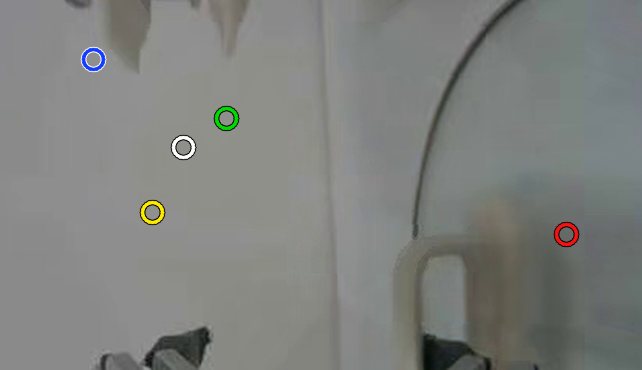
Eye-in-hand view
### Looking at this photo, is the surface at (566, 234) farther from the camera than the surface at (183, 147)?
no

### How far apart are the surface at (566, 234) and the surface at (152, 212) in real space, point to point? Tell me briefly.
Going straight from the surface at (566, 234) to the surface at (152, 212) covers 46.8 centimeters.

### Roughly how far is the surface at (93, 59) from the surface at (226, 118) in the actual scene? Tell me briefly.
The Euclidean distance from the surface at (93, 59) to the surface at (226, 118) measures 16.7 centimeters.

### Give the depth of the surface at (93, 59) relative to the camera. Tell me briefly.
In this image, the depth of the surface at (93, 59) is roughly 58.0 centimeters.

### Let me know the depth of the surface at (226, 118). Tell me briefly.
The surface at (226, 118) is at a depth of 60.0 centimeters.

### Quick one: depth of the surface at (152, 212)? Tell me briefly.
The surface at (152, 212) is at a depth of 57.6 centimeters.

